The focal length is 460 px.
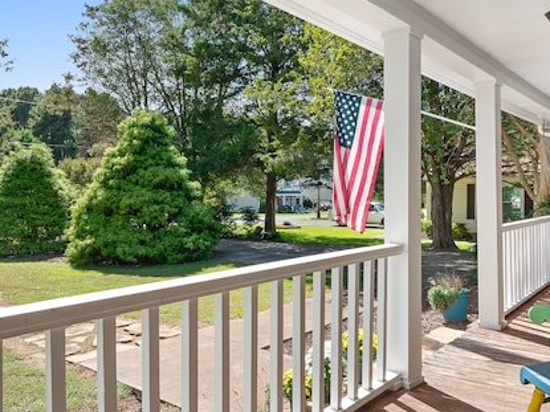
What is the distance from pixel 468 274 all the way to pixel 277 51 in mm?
7068

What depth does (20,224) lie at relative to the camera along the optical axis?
24.0 ft

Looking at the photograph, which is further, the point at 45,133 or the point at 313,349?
the point at 45,133

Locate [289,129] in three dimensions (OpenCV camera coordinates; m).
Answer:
(0.33, -1.73, 10.27)

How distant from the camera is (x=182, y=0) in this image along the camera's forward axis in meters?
11.5

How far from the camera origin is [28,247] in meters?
7.88

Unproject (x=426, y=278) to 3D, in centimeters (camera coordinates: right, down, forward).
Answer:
(246, 118, 749)

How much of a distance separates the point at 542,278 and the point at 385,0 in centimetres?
401

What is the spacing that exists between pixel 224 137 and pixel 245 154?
2.14 ft

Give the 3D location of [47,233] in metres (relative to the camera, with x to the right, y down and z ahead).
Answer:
(-4.05, 0.49, 8.29)

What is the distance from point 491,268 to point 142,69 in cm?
866

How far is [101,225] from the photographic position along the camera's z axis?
819cm

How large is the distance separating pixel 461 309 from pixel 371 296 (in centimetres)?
265

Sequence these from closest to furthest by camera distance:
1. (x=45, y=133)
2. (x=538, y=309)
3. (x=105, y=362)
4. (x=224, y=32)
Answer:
(x=105, y=362)
(x=538, y=309)
(x=45, y=133)
(x=224, y=32)

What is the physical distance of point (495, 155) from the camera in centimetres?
363

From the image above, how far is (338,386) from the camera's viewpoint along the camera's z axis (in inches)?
85.2

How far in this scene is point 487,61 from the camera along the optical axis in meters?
3.36

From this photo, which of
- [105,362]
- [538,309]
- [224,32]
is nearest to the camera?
[105,362]

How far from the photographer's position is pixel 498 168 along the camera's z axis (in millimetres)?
3672

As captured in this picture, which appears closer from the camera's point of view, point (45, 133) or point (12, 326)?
point (12, 326)

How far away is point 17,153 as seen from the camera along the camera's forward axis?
709 cm

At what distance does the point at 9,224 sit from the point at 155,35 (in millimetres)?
5619

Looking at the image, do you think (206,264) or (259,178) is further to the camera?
(259,178)
